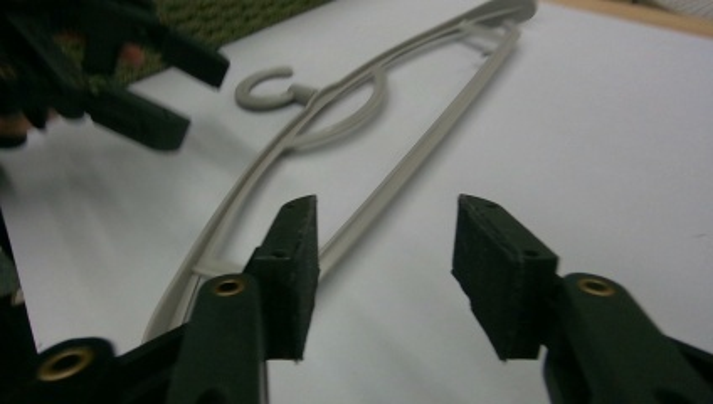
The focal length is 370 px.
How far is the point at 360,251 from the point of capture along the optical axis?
194mm

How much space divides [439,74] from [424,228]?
0.164 meters

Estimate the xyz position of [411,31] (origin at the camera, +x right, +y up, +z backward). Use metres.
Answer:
(0.056, 0.172, -0.367)

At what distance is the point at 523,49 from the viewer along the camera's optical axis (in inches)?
12.73

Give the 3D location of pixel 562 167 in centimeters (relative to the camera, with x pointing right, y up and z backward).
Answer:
(12.6, 2.1, -22.2)

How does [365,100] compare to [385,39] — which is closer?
[365,100]

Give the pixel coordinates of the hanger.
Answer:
(337,137)

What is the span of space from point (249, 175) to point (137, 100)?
85mm

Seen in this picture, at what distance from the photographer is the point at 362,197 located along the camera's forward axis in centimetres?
21.9

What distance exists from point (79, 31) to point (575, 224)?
293 mm

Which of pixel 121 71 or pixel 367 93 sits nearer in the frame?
pixel 367 93

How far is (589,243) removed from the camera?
0.608 feet

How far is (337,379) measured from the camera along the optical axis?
0.498 feet

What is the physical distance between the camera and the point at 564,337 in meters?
0.066

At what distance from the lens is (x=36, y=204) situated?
241mm

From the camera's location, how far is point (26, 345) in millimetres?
175

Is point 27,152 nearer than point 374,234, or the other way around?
point 374,234

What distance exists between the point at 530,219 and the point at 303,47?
0.901 ft
